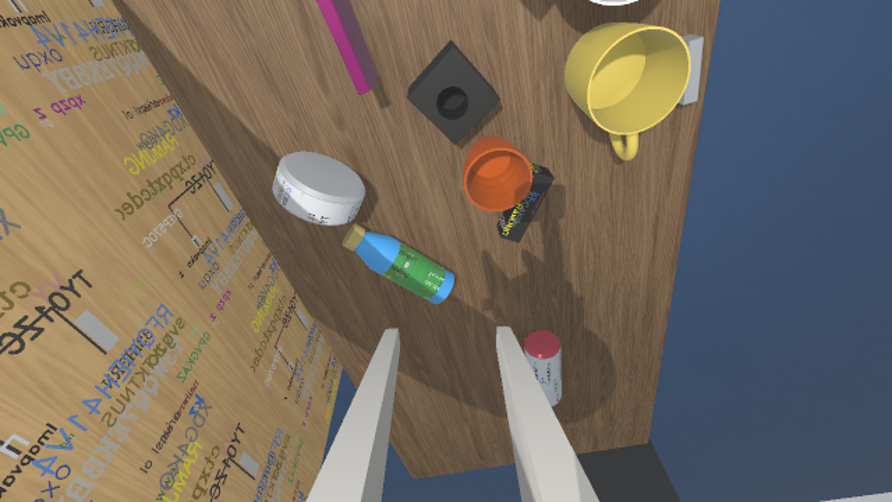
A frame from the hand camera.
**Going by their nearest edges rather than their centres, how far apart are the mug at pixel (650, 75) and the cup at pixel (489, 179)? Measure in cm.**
around 6.3 cm

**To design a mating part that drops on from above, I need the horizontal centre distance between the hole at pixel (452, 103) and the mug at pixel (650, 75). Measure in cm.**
around 15.1 cm

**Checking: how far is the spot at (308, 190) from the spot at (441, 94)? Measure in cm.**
around 15.6 cm

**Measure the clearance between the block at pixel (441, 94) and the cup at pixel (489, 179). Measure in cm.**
around 1.8 cm

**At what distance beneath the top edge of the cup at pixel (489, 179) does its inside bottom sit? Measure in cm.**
around 5.9 cm

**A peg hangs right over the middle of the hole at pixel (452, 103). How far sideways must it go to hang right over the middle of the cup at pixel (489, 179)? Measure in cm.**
around 8.1 cm

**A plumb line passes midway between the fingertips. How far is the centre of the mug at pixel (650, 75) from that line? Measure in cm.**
around 16.8 cm

